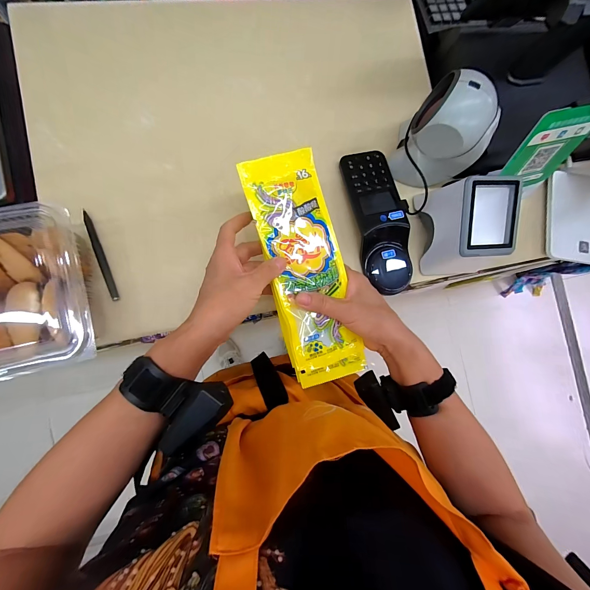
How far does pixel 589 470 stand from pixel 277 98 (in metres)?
2.12

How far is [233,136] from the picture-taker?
43.5 cm

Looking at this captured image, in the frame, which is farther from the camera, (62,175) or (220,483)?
(62,175)

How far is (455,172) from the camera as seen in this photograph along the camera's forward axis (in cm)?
42.9

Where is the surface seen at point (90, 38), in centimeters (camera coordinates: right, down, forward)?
(-29.4, -36.8, 41.2)

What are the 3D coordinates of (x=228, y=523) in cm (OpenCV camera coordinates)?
(-4.1, 13.9, 17.6)

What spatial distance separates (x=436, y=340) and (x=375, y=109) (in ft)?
4.39

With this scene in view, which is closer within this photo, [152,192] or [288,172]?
[288,172]

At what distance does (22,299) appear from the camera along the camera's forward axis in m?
0.32

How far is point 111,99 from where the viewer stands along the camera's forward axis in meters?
0.41

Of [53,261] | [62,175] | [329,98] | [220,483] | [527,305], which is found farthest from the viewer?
[527,305]

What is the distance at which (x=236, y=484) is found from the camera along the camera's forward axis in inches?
8.09

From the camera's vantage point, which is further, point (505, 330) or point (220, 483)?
point (505, 330)

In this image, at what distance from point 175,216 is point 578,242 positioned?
66.5 centimetres

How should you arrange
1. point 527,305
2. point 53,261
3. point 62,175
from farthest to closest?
point 527,305
point 62,175
point 53,261

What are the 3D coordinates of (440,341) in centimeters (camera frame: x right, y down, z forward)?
(76.1, 24.1, 151.7)

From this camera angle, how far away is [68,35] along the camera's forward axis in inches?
15.94

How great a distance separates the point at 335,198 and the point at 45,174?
405 mm

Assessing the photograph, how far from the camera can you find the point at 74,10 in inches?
15.90

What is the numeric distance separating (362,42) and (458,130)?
0.28 meters

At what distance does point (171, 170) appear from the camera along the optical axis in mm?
412

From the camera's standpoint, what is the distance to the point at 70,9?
1.319 feet

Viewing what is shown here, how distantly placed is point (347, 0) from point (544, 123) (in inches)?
14.94
